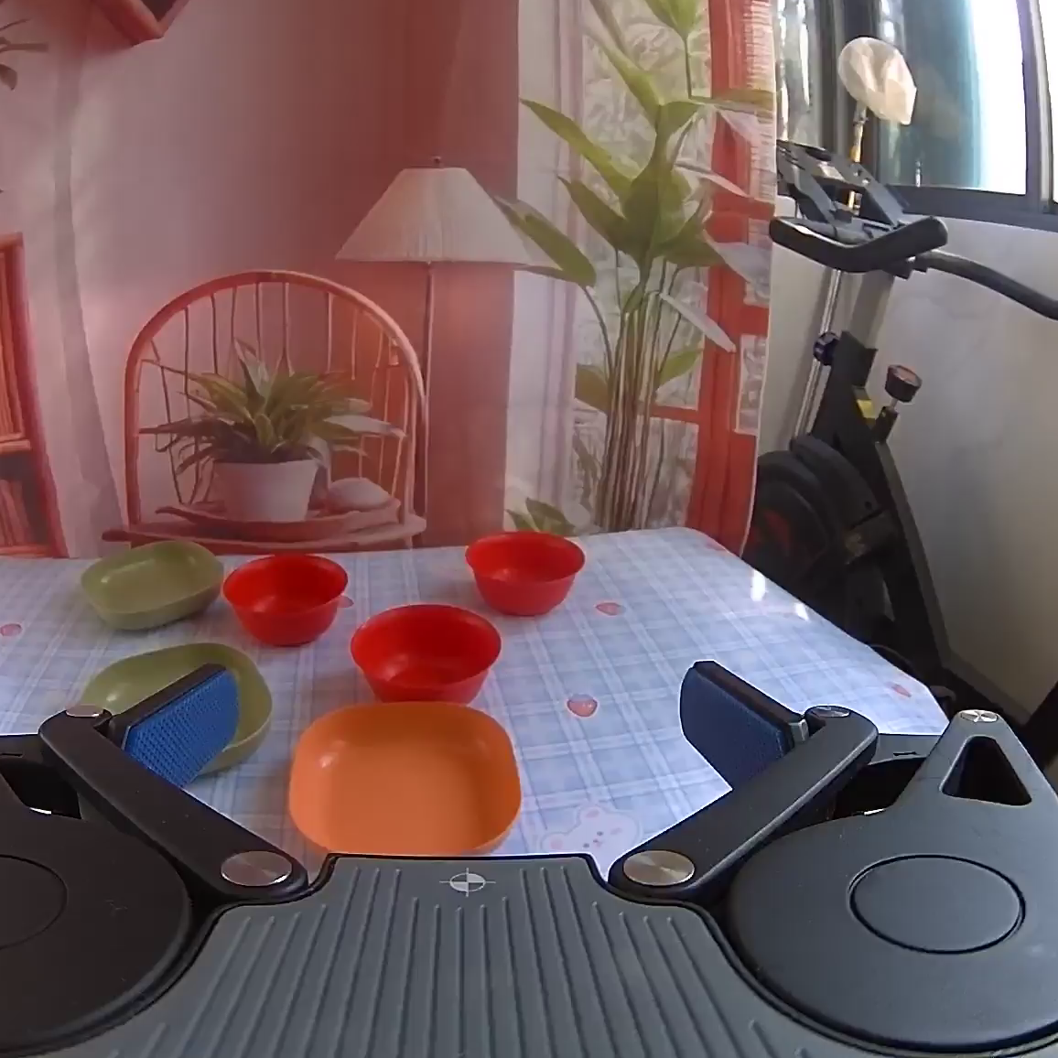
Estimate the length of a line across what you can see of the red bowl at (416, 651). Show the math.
True span ≈ 11.6 cm
Edge pixels: (350, 652), (498, 654)
Span in the image = √((498 - 350)² + (654 - 652)²) = 148 px
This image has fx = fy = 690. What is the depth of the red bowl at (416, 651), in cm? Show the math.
Depth = focal length × true span / span in the image = 690 × 11.6 / 148 = 54.1 cm
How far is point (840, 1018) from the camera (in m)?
0.034
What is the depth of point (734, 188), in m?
0.820
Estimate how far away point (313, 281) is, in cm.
80.4
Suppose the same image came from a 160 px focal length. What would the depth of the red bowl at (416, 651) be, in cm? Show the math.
Depth = focal length × true span / span in the image = 160 × 11.6 / 148 = 12.5 cm
